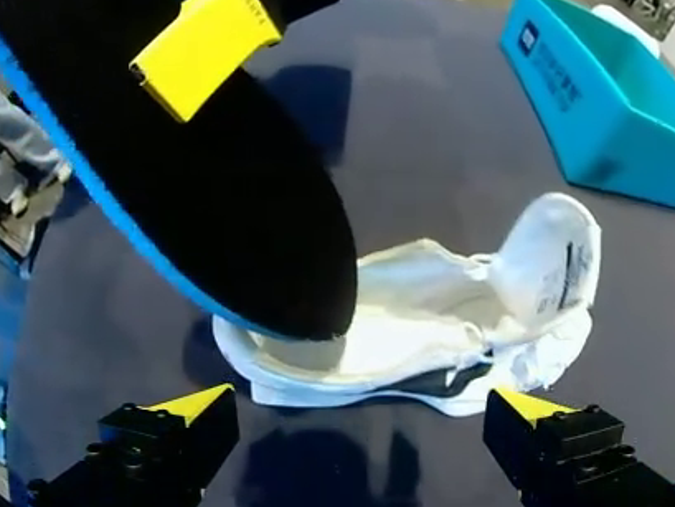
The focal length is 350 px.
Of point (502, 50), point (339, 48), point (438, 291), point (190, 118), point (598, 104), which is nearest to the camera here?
point (190, 118)

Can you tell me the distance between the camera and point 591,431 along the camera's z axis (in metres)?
0.056

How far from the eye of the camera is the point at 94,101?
0.173 feet

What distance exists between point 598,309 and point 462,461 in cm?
21.5

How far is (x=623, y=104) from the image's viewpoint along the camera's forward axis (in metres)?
0.247

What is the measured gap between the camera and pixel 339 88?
0.421 metres

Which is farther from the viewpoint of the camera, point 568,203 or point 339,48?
point 339,48

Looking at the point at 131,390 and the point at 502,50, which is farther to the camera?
the point at 502,50

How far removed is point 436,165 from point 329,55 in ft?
0.844

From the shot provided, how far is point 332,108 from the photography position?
1.312 ft

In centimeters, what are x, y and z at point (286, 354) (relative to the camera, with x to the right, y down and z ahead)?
(-2.9, 5.7, 19.0)

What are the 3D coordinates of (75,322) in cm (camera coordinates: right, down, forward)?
(-26.1, 6.5, 26.7)

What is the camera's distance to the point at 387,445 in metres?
0.234

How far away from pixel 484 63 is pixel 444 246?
38.0 centimetres

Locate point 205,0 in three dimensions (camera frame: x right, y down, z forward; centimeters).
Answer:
(-3.4, -6.3, 6.6)

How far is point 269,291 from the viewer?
0.087 m

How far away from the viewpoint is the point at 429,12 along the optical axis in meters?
0.570

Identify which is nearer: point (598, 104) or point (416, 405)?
point (416, 405)

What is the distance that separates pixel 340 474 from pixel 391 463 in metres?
0.040

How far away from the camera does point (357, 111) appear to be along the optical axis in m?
0.399

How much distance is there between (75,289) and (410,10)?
0.722m

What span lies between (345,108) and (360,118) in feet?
0.083

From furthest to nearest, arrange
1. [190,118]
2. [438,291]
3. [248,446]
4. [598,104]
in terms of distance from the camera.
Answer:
[598,104] > [248,446] > [438,291] > [190,118]
